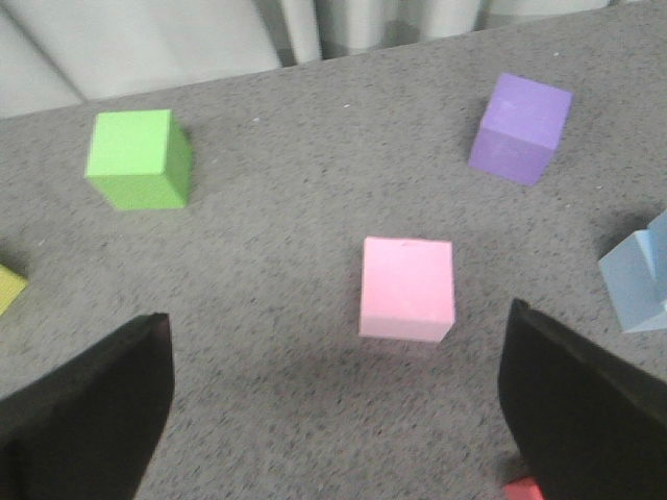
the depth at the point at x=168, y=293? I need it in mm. Estimated at 415 millimetres.
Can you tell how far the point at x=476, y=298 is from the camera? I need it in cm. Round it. Somewhere near 41 centimetres.
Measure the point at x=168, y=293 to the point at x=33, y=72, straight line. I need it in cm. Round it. It's about 23 centimetres.
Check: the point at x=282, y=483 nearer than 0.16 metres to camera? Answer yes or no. no
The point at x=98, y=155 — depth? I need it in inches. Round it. Looks like 16 inches.
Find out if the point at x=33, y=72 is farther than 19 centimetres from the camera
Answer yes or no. yes
